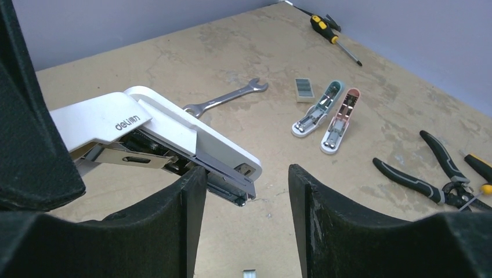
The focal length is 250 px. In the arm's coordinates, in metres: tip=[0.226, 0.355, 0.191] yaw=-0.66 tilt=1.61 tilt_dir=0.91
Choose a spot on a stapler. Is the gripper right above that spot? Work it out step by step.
Stapler: pixel (127, 128)
Where the gripper would land: (246, 183)
Gap right in the image ≈ -0.053 m
Gap up in the image ≈ -0.012 m, after correcting for the viewing angle (in raw pixels, the point is above the landing spot)
Image right, in the arm's axes = (cos(yaw), sin(yaw)) = (cos(-0.66), sin(-0.66)) = (0.790, -0.613)
Image up, in the arm's axes = (-sin(yaw), cos(yaw)) = (0.613, 0.790)
Move = gap right * image right + gap up * image up = -0.053 * (0.790, -0.613) + (-0.012) * (0.613, 0.790) = (-0.049, 0.023) m
New position = tip + move = (0.226, 0.355) + (-0.049, 0.023) = (0.177, 0.378) m
Length of the move = sqrt((-0.049)^2 + 0.023^2) = 0.054 m
Lined up (within 0.02 m)? 0.054 >= 0.02, so no
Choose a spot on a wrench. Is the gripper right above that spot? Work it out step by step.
Wrench: pixel (248, 88)
Where the gripper would land: (246, 183)
Gap right in the image ≈ 0.007 m
Gap up in the image ≈ 0.301 m
Image right, in the arm's axes = (cos(yaw), sin(yaw)) = (cos(-0.66), sin(-0.66)) = (0.790, -0.613)
Image up, in the arm's axes = (-sin(yaw), cos(yaw)) = (0.613, 0.790)
Move = gap right * image right + gap up * image up = 0.007 * (0.790, -0.613) + 0.301 * (0.613, 0.790) = (0.190, 0.233) m
New position = tip + move = (0.226, 0.355) + (0.190, 0.233) = (0.416, 0.588) m
Length of the move = sqrt(0.190^2 + 0.233^2) = 0.301 m
Lined up (within 0.02 m)? 0.301 >= 0.02, so no
